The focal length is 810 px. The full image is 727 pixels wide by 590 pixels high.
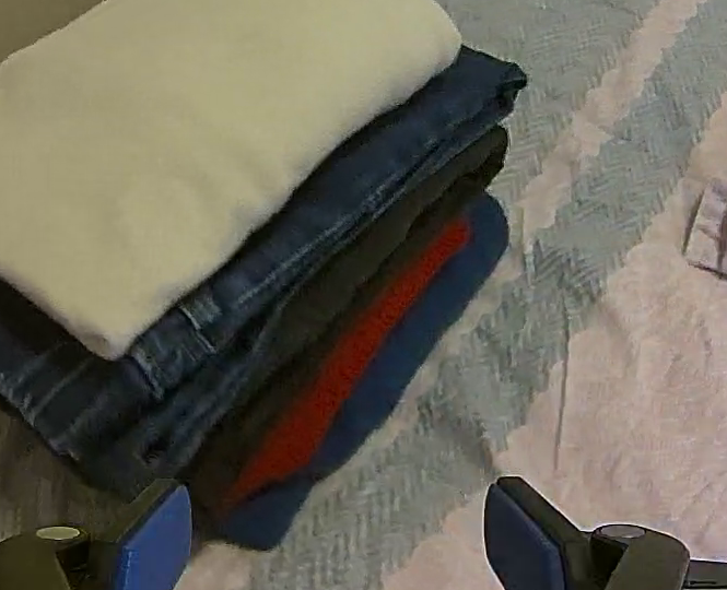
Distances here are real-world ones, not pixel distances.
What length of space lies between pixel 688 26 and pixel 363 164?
0.452 metres

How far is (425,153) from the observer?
0.390 meters

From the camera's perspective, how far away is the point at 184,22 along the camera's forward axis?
37.0cm

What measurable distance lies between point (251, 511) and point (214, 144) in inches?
8.62

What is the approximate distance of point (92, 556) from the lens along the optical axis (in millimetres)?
94

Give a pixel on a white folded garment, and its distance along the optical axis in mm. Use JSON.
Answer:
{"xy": [177, 120], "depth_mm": 331}

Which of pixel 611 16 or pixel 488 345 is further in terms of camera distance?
pixel 611 16

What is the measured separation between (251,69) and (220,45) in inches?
0.91

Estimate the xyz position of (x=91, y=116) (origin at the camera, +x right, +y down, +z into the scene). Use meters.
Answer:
(-0.121, -0.080, 0.345)

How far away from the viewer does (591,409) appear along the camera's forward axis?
47.8 cm

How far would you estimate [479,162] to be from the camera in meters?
0.429

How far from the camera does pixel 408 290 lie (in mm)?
458

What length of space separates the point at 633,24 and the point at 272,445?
48.7cm

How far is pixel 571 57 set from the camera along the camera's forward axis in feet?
2.108

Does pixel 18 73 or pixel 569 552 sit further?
pixel 18 73

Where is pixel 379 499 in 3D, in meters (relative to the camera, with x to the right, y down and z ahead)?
(0.010, 0.119, 0.464)

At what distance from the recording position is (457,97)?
401 mm

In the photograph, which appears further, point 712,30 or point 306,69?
point 712,30
